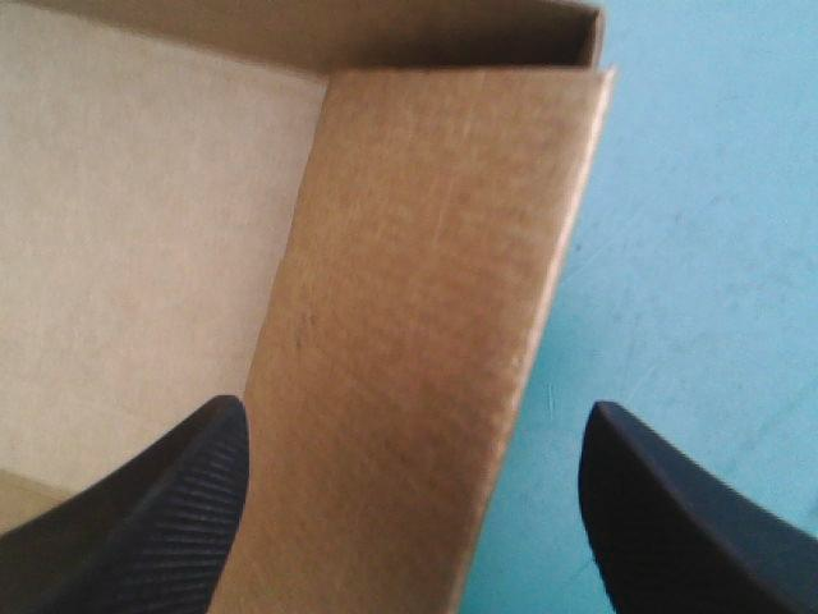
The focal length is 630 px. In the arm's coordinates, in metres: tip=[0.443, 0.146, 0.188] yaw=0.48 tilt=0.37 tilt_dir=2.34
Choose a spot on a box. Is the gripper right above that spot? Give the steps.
Box: pixel (155, 128)
Spot straight below the gripper: (441, 368)
Error right in the image ≈ -0.104 m
Error up in the image ≈ 0.084 m
Image right, in the arm's axes = (cos(yaw), sin(yaw)) = (cos(0.48), sin(0.48)) = (0.887, 0.462)
Image up, in the arm's axes = (-sin(yaw), cos(yaw)) = (-0.462, 0.887)
Move = error right × image right + error up × image up = -0.104 × (0.887, 0.462) + 0.084 × (-0.462, 0.887) = (-0.131, 0.026) m
Target = tip + move = (0.443, 0.146) + (-0.131, 0.026) = (0.312, 0.172) m
Distance to move = √((-0.131)² + 0.026²) = 0.134 m
Lined up (within 0.02 m)? 0.134 ≥ 0.02, so no
